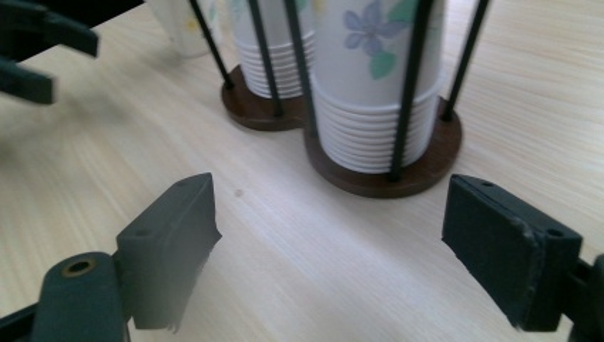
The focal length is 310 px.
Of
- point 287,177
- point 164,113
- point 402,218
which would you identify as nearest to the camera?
point 402,218

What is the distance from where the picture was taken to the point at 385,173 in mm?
188

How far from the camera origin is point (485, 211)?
0.079 meters

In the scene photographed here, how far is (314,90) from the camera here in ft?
0.580

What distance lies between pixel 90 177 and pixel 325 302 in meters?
0.210

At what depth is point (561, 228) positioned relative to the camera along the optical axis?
65 mm

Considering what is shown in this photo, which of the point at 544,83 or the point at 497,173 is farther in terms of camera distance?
the point at 544,83

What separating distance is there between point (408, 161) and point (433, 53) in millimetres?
68

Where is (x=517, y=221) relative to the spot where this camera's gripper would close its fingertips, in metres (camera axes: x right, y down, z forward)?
(0.040, 0.003, -0.044)

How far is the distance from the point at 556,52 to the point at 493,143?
0.119 m

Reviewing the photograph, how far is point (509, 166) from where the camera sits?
192 millimetres

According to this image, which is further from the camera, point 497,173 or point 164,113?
point 164,113

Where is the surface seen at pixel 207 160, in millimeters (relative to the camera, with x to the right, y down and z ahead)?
(-72, -9, 237)

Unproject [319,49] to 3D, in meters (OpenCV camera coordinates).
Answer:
(0.010, -0.061, 0.153)

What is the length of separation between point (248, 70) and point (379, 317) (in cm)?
19.3

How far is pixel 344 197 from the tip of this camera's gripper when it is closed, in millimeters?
87

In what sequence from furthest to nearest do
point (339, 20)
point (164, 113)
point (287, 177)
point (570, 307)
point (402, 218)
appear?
1. point (164, 113)
2. point (287, 177)
3. point (402, 218)
4. point (339, 20)
5. point (570, 307)

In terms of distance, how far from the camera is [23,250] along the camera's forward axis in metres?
0.211

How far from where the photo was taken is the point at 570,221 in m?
0.165

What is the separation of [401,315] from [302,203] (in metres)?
0.085

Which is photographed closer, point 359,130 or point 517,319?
point 517,319

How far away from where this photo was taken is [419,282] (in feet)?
0.522

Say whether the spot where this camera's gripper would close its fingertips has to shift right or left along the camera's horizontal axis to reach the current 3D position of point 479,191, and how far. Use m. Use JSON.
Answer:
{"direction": "right", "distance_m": 0.039}

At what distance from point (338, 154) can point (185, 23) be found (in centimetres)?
23.3

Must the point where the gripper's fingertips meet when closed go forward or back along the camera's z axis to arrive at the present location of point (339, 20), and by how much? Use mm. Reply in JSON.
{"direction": "forward", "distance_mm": 18}

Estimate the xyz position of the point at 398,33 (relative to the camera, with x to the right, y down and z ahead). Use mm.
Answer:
(40, -57, 126)

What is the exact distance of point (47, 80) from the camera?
0.649 feet
